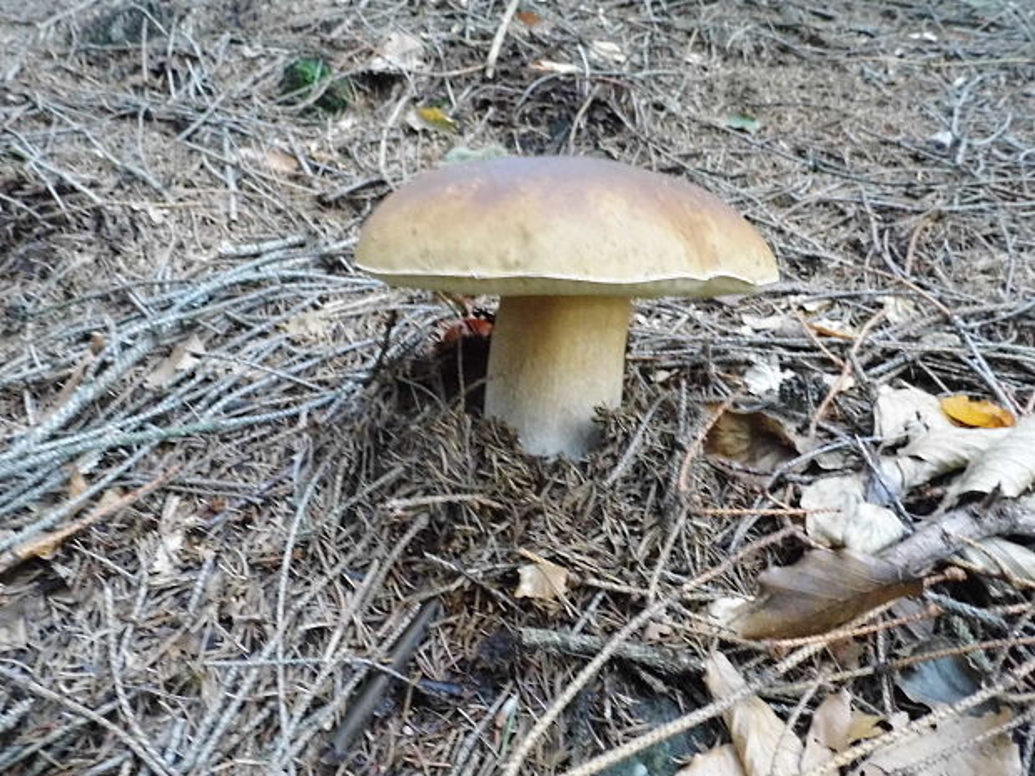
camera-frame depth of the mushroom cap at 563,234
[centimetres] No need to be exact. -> 30 centimetres
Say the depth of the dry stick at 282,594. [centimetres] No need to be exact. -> 34 centimetres
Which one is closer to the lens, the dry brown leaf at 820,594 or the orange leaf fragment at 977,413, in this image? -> The dry brown leaf
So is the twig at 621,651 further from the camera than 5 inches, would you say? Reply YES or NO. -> YES
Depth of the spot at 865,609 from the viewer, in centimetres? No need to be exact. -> 32 centimetres
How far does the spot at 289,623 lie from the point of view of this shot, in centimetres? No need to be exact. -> 34 centimetres
